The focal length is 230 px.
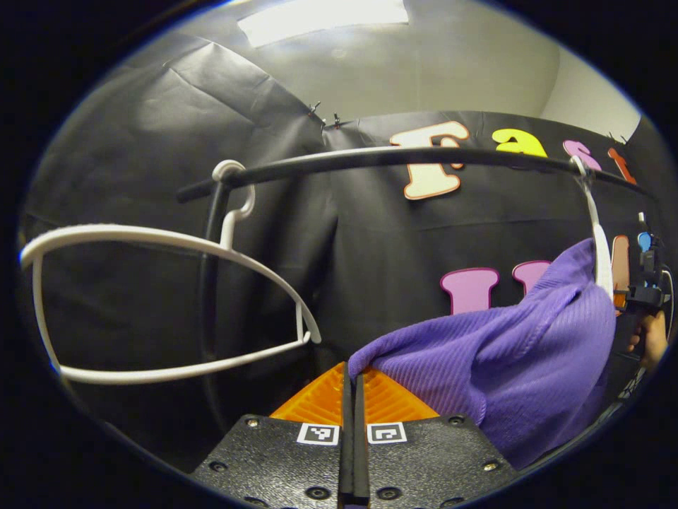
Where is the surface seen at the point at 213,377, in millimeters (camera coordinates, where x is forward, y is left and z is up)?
(120, 92, -98)

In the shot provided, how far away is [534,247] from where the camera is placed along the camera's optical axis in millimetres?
414

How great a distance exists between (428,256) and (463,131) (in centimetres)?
48.6

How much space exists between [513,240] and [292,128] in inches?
27.36

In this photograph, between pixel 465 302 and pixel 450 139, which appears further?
pixel 450 139

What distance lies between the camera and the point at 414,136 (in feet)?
2.023

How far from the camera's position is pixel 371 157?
5.69 inches

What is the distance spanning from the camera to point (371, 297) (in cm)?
53.2

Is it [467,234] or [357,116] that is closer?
[467,234]

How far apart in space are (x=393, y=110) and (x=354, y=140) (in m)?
0.268

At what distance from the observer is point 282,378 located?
0.384 meters

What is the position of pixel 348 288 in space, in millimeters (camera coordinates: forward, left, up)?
(542, -23, -95)

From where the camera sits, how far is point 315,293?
1.706 ft

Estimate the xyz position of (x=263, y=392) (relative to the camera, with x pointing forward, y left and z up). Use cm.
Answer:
(32.8, 14.6, -28.6)

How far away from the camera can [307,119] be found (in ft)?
2.126

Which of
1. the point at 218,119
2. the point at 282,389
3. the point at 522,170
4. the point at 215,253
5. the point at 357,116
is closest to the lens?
the point at 215,253

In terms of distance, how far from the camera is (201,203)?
28.5cm

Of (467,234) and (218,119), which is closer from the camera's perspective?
(218,119)

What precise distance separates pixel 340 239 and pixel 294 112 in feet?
1.609

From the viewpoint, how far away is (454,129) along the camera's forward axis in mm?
554

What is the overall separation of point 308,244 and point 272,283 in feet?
0.456

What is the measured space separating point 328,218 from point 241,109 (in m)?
0.384

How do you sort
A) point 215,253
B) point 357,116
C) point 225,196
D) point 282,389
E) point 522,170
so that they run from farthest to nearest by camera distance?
point 357,116, point 522,170, point 282,389, point 225,196, point 215,253
